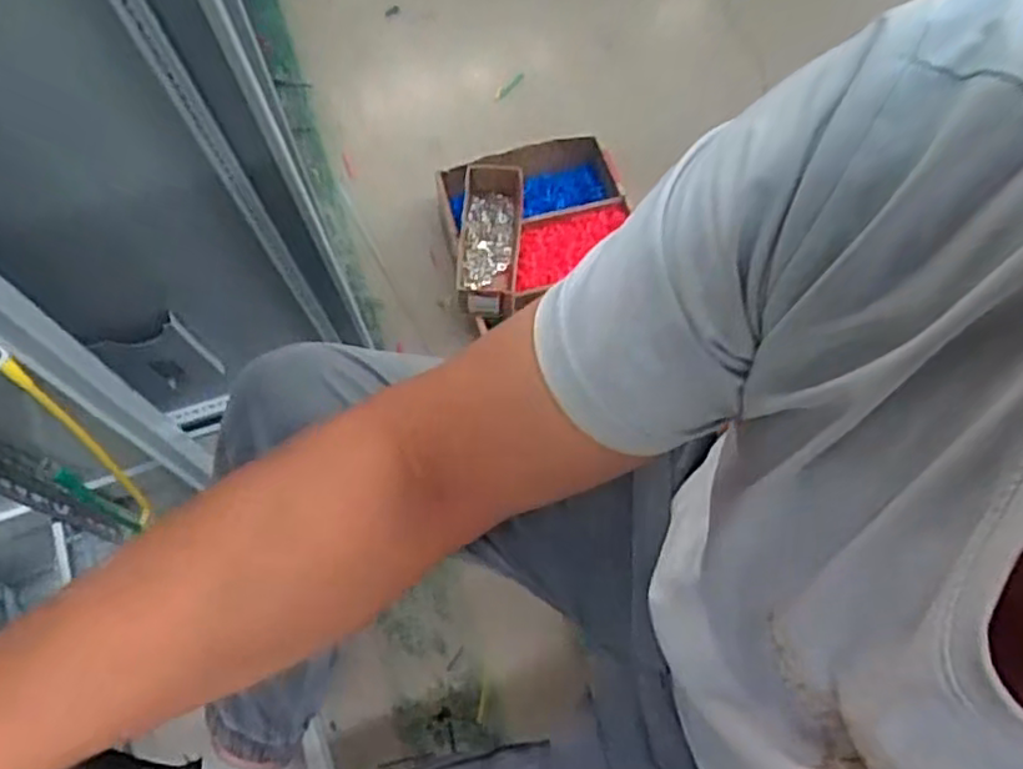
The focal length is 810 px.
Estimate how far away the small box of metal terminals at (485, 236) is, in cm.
127.7
